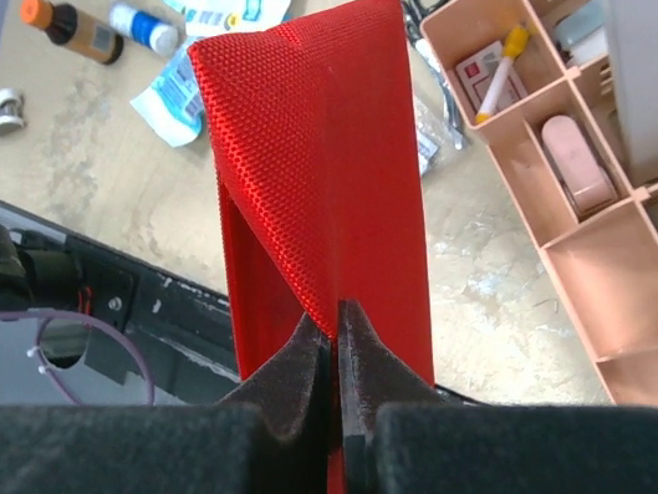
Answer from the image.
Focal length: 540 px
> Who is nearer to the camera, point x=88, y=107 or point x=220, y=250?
Of the two, point x=88, y=107 and point x=220, y=250, the one nearest the camera is point x=220, y=250.
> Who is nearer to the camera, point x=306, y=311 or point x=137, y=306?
Of the two, point x=306, y=311 and point x=137, y=306, the one nearest the camera is point x=306, y=311.
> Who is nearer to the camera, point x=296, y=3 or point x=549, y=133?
Of the two, point x=296, y=3 and point x=549, y=133, the one nearest the camera is point x=549, y=133.
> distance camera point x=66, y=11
From the viewpoint of this photo, point x=66, y=11 is 55.5 cm away.
